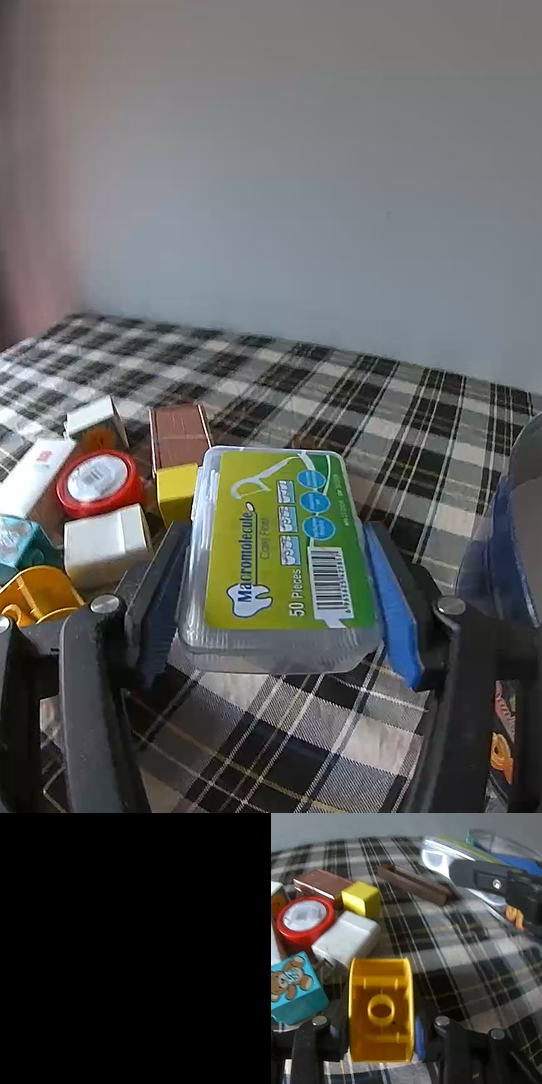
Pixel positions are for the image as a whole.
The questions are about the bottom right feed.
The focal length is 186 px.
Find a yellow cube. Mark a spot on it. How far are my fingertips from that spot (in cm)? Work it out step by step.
Where the fingertips would meet: pixel (380, 988), depth ≈ 13.1 cm
Yellow cube: pixel (360, 898), depth ≈ 16.5 cm
Forward = object depth − fingertip depth = 16.5 − 13.1 = 3.4 cm
Right of the fingertips ≈ -1.8 cm
Down from the fingertips ≈ -7.1 cm
Distance = √(forward² + right² + down²) = √(3.4² + (-1.8)² + (-7.1)²) = 8.1 cm
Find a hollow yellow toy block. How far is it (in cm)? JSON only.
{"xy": [381, 1007], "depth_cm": 9.4}
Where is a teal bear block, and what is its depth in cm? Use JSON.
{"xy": [292, 988], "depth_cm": 10.2}
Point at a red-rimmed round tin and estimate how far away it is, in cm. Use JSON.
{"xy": [306, 921], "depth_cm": 15.0}
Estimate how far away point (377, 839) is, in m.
0.356
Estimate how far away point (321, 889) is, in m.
0.190
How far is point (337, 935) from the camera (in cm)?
14.5
